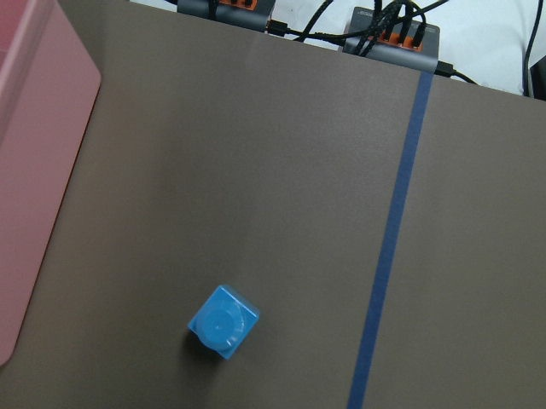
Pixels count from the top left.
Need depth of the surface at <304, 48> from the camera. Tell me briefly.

Measured from the camera, the surface at <304, 48> is 0.312 m away.

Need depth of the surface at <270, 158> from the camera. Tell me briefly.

Measured from the camera, the surface at <270, 158> is 0.295 m away.

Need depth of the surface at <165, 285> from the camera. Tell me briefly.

Measured from the camera, the surface at <165, 285> is 0.275 m away.

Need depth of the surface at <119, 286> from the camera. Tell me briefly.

Measured from the camera, the surface at <119, 286> is 0.274 m away.

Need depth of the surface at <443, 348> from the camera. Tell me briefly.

Measured from the camera, the surface at <443, 348> is 0.271 m away.

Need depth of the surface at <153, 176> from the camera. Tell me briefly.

Measured from the camera, the surface at <153, 176> is 0.290 m away.

